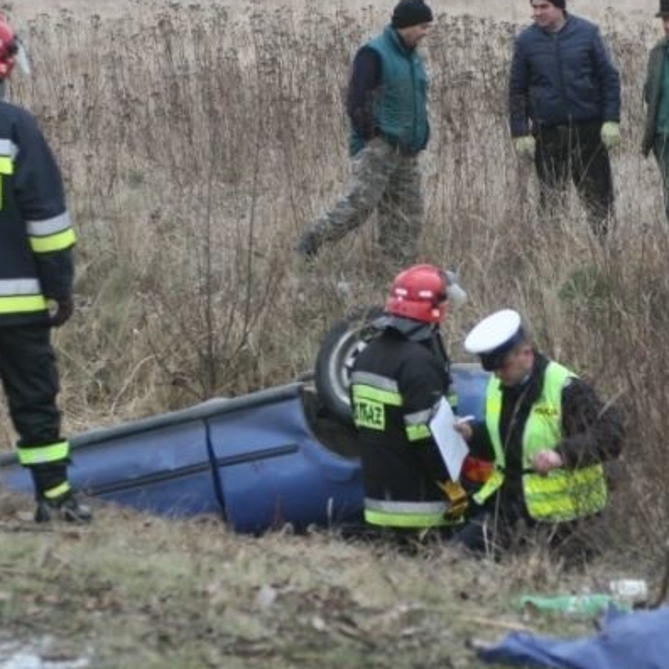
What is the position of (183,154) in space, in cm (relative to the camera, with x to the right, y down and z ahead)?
(-104, -124, 2777)

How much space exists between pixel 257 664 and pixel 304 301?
42.7 ft

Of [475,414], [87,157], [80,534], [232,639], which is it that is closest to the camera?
[232,639]

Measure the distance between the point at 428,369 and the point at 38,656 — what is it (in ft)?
19.7

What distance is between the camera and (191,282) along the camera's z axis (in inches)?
968

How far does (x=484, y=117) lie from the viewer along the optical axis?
90.6 ft

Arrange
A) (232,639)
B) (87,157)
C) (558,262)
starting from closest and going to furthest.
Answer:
(232,639)
(558,262)
(87,157)

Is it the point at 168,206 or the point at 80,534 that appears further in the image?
the point at 168,206

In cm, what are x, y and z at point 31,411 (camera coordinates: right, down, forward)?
(-113, 29, 1506)

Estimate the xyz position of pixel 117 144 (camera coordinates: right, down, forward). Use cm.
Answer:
(-151, -132, 2815)

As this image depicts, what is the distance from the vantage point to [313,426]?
18.4 meters

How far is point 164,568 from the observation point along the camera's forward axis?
12879mm

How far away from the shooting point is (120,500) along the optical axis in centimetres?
1785

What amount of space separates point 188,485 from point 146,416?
4.70 metres

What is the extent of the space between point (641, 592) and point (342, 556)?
1623mm

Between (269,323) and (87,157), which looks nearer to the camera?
(269,323)

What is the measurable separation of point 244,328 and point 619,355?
5.64 meters

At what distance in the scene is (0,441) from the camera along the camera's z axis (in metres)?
21.3

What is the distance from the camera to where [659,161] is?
23.0 meters

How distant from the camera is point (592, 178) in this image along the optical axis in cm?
2413

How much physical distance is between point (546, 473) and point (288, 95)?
1216 centimetres

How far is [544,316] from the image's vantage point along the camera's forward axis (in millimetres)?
21599

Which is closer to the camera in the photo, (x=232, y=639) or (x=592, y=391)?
(x=232, y=639)
